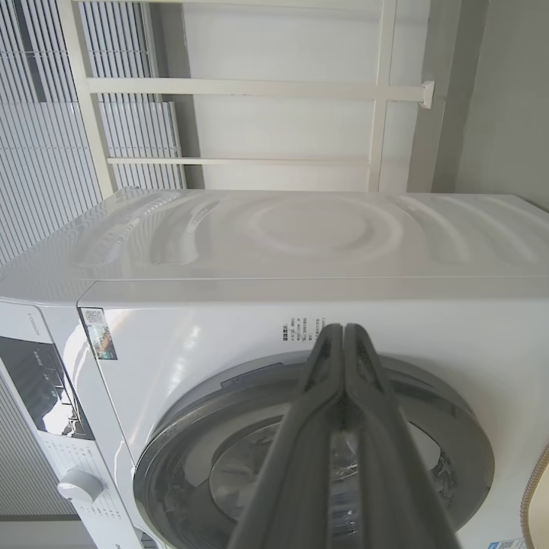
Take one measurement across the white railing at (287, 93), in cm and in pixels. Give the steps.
True size ≈ 91.5 cm
Opposite edges: (78, 99), (432, 90)
Apparent size = √((432 - 78)² + (99 - 90)²) = 354 px
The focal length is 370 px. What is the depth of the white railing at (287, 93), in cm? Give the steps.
Distance from the camera = focal length × true size / apparent size = 370 × 91.5 / 354 = 95.6 cm
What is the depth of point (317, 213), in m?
0.596
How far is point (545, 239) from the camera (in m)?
0.529
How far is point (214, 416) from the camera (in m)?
0.396
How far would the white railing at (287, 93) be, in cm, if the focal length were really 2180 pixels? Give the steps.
Distance from the camera = focal length × true size / apparent size = 2180 × 91.5 / 354 = 563.5 cm
